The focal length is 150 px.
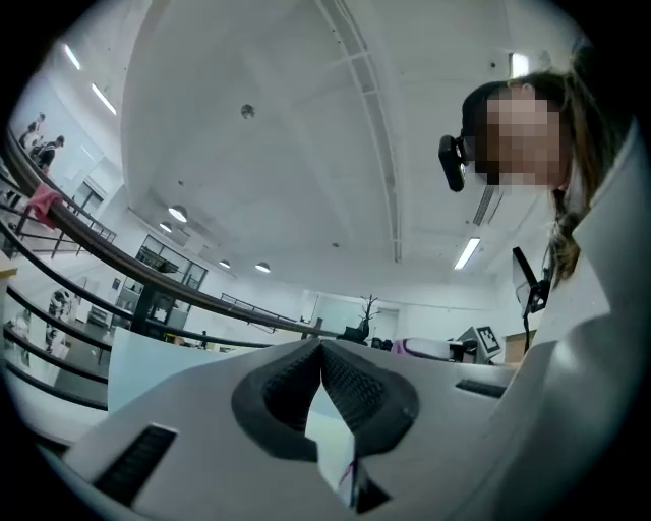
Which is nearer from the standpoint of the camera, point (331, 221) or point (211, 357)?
point (211, 357)

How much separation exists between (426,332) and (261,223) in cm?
572.5

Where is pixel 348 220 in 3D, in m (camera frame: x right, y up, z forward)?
(0.528, 0.951, 3.637)

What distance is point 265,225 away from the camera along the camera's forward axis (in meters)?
4.423

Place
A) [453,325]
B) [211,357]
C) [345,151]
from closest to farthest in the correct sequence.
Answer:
[211,357] < [345,151] < [453,325]

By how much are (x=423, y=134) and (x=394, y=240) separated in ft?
8.037

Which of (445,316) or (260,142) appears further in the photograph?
(445,316)

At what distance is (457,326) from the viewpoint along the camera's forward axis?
10.684 ft

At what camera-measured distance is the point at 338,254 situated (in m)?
5.043

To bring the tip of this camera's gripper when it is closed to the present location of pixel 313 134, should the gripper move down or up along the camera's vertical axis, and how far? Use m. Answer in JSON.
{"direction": "up", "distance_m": 2.062}

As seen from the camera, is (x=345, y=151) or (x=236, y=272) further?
(x=236, y=272)

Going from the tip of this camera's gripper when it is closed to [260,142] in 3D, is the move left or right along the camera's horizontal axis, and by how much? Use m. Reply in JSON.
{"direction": "left", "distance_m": 1.209}

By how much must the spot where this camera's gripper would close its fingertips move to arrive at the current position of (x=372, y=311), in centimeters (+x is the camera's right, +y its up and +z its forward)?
(147.0, -163.3, 454.7)

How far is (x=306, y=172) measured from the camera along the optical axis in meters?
2.731

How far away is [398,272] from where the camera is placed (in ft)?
14.726

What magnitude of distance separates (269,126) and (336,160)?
4.253 feet

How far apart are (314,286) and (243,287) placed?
10.337 ft

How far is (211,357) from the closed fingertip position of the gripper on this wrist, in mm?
801

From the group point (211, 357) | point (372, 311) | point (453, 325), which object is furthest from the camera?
point (372, 311)

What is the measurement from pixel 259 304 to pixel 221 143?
5142 mm

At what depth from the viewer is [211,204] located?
384.7 centimetres

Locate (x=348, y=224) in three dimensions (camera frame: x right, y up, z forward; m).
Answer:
(0.545, 0.879, 3.765)

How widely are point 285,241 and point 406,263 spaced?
3.912 meters

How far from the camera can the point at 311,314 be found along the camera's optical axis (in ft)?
16.926

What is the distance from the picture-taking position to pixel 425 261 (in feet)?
13.354

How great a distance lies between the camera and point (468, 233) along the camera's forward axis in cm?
268.7

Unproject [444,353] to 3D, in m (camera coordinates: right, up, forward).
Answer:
(0.191, -0.154, 0.191)
